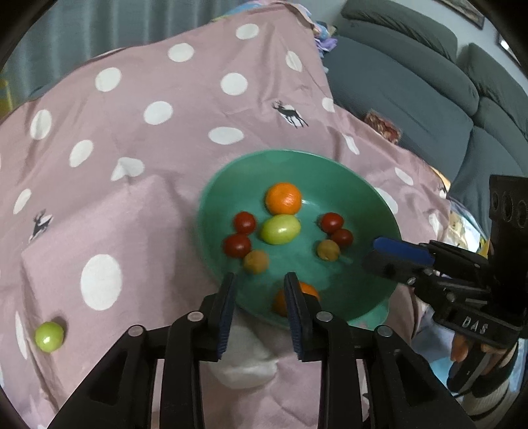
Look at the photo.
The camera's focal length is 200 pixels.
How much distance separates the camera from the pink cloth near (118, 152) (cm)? 30.2 cm.
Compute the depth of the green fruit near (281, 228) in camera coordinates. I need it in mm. 224 mm.
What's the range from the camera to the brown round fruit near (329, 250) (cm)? 23.1 cm.
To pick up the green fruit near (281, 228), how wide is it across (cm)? 4.5 cm.
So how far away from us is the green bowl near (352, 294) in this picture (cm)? 20.1 cm.
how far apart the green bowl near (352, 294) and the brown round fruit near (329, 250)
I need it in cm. 5.9 cm.
